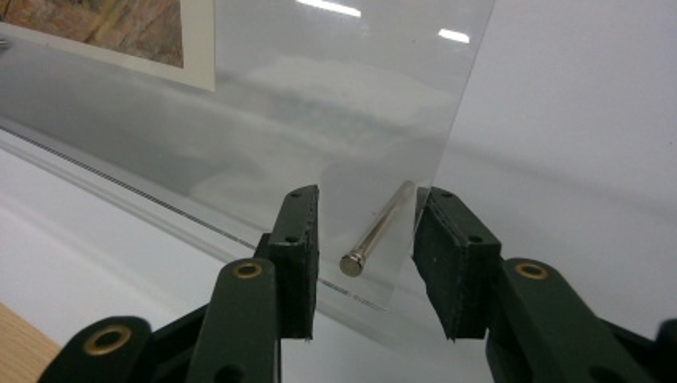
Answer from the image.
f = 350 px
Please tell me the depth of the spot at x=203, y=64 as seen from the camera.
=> 8.9 inches
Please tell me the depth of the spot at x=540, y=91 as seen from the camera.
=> 7.4 inches
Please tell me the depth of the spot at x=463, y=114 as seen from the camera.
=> 7.3 inches
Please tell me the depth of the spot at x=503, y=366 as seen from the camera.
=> 2.6 inches
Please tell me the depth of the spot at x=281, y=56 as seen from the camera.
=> 8.6 inches
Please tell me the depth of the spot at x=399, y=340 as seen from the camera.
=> 5.3 inches
